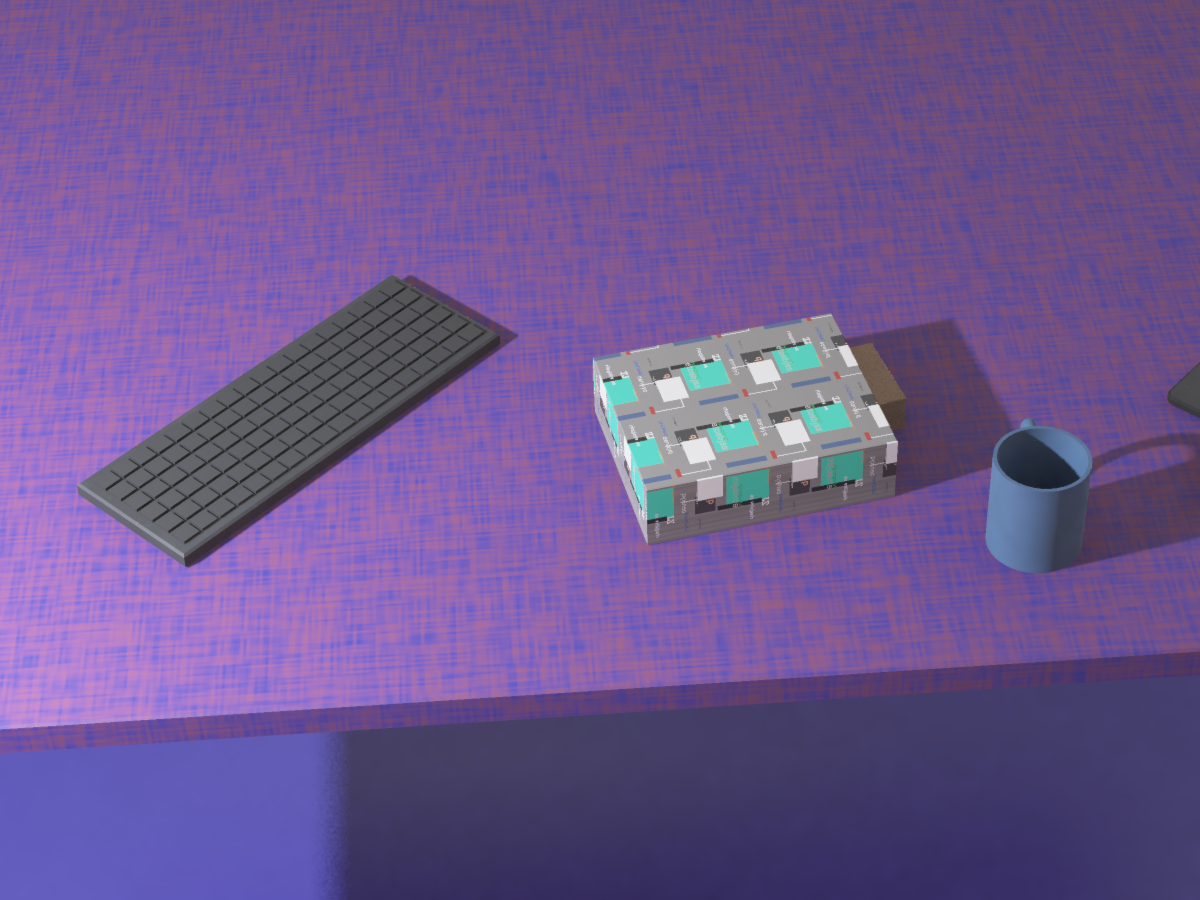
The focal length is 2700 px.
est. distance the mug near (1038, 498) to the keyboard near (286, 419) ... 2 ft
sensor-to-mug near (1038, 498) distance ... 7 ft
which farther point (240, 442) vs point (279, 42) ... Point (279, 42)
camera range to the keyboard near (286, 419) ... 7 ft
